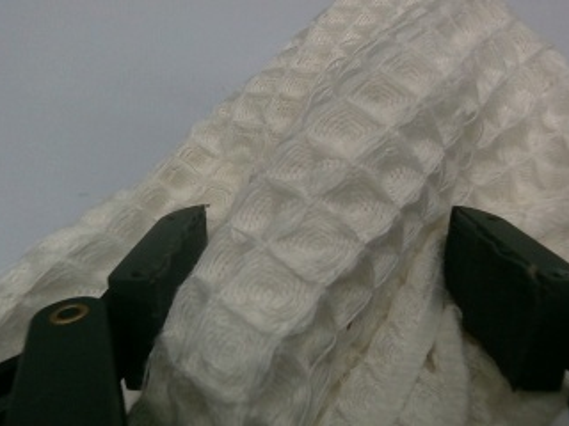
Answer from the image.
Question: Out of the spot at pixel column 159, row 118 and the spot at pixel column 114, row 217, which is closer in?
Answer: The spot at pixel column 114, row 217.

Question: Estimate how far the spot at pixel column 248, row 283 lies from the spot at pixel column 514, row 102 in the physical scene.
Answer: 0.092 m.

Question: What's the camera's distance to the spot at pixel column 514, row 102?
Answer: 0.107 m.

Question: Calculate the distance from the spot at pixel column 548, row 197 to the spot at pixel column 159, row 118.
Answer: 0.125 m.

